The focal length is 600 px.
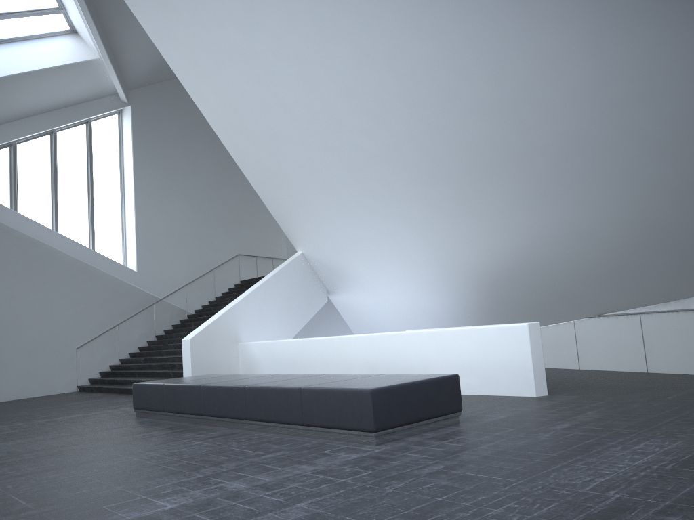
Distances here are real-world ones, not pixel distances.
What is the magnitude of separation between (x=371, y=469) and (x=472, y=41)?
20.2 feet

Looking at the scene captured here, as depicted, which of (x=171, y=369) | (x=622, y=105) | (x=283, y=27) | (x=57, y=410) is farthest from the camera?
(x=171, y=369)

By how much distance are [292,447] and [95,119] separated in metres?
17.5

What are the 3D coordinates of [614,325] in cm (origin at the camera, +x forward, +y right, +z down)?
(1185, 527, 129)

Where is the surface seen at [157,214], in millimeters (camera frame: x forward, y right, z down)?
(21420, -6751, -1606)

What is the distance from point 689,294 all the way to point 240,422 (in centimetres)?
773

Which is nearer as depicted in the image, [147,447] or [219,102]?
[147,447]

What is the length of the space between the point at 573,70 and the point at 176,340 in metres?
14.6

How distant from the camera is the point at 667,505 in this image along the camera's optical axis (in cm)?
357

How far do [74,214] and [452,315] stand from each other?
12337 millimetres

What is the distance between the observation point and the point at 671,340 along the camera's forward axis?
1062 centimetres

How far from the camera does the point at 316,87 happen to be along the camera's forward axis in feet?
37.4

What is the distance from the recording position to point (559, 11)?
7.39 metres

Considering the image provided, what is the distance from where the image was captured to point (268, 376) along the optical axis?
30.1 ft

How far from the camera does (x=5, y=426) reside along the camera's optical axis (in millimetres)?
10279

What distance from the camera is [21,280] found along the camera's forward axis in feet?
55.4

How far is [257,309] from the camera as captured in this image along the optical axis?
51.8 feet

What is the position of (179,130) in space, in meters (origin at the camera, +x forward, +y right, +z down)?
(22.90, -6.37, -4.95)

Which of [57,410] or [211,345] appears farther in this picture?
[211,345]

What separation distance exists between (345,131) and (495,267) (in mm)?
4337

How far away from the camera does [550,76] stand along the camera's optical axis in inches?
324

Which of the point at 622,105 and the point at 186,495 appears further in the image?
the point at 622,105

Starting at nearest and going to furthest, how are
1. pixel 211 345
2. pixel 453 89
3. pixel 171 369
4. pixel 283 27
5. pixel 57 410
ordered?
pixel 453 89, pixel 283 27, pixel 57 410, pixel 211 345, pixel 171 369
